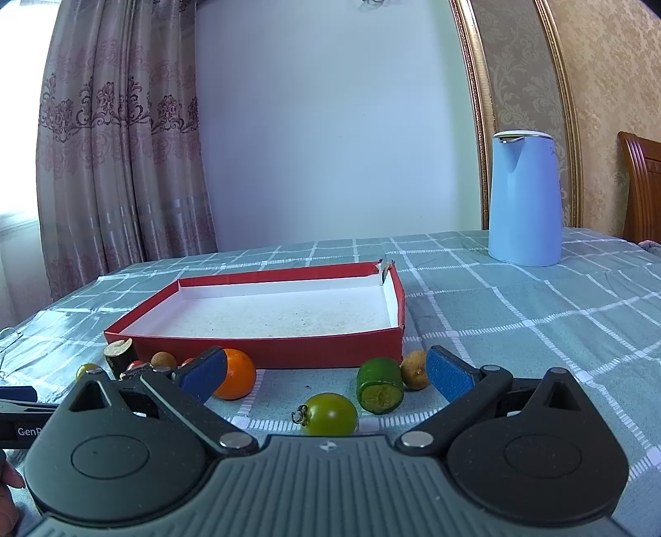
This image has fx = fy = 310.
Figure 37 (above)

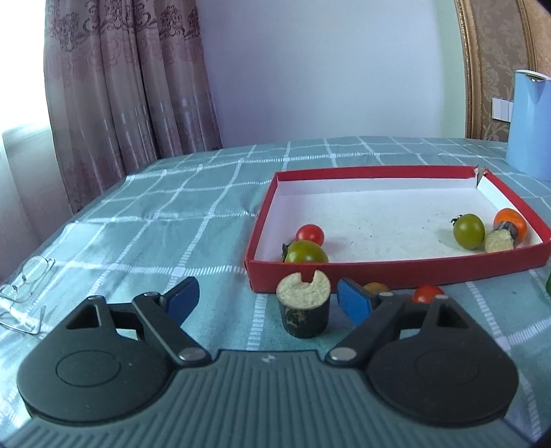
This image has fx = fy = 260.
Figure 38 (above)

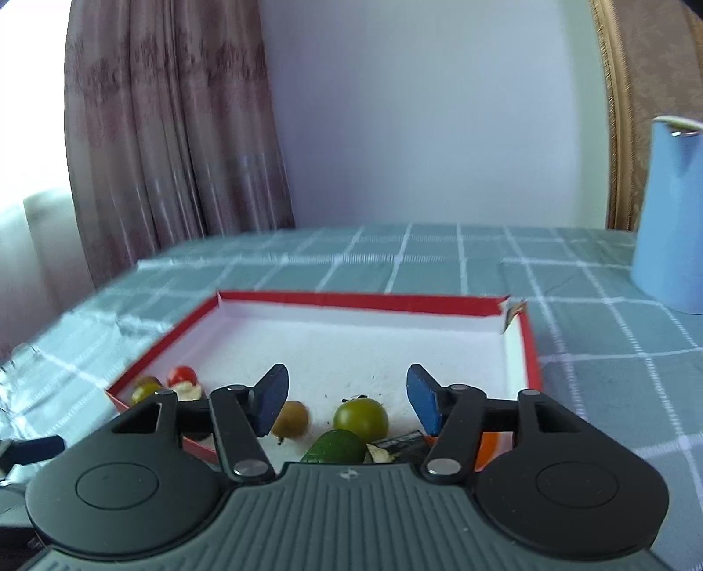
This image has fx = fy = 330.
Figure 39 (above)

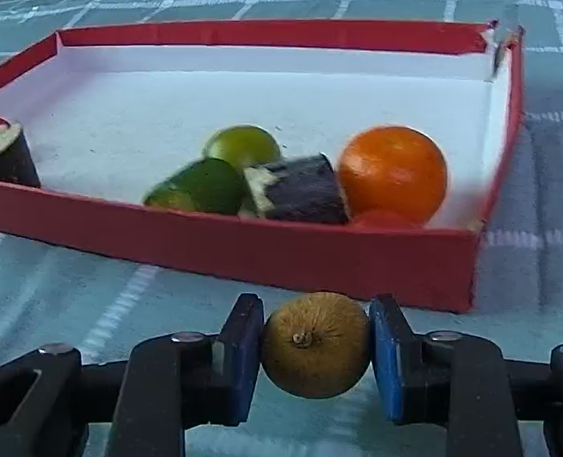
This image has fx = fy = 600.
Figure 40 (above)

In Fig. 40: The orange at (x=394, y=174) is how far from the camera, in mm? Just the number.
212
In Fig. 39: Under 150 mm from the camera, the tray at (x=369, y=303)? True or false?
False.
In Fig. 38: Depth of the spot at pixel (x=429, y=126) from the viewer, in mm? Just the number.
910
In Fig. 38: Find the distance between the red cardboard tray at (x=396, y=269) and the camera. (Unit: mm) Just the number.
163
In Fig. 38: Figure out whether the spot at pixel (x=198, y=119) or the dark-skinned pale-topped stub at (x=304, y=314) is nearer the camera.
dark-skinned pale-topped stub at (x=304, y=314)
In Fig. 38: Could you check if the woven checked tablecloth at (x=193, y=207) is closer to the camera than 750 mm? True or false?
True.
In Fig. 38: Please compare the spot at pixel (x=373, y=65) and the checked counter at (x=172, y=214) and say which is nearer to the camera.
checked counter at (x=172, y=214)
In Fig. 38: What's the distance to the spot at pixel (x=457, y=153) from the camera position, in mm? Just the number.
447
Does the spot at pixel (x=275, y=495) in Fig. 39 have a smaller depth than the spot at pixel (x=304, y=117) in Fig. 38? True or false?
True.
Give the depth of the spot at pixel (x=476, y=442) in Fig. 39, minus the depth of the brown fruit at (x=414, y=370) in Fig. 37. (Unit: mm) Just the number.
-145
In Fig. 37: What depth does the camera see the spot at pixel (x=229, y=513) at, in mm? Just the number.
36
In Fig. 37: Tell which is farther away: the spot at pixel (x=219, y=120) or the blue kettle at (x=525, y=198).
spot at pixel (x=219, y=120)
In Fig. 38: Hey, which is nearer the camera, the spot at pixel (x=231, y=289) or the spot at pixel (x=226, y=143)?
spot at pixel (x=231, y=289)
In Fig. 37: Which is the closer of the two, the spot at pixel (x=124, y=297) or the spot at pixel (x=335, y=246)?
spot at pixel (x=124, y=297)
